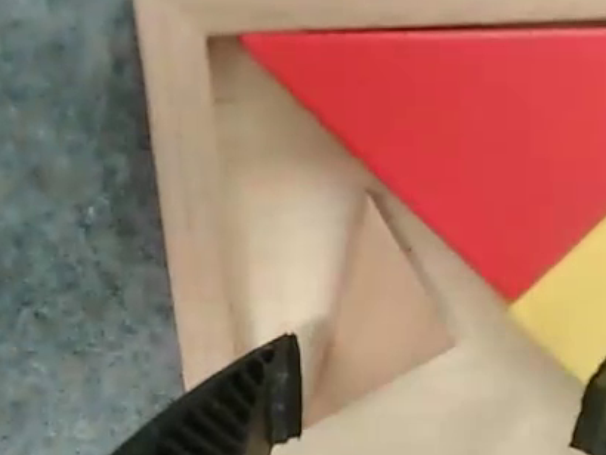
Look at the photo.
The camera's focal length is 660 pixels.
The distance from the camera to the square wooden tray at (169, 194) comes out to 11.6 cm.
The actual distance between the square wooden tray at (169, 194) and the surface at (319, 238) is close to 2.9 cm.
In the real scene, the surface at (419, 59) and the surface at (229, 139) are separated by 3.6 cm, point to point.
The surface at (229, 139) is at a depth of 12.0 cm.
The depth at the surface at (319, 238) is 12.7 cm.
The straight-line distance between the surface at (28, 173) and the surface at (571, 263) is 10.0 cm.
Along the camera's viewing axis, the surface at (571, 263) is 12.2 cm out.
As the crow flies, the surface at (189, 240) to the surface at (411, 344) is 4.7 cm.
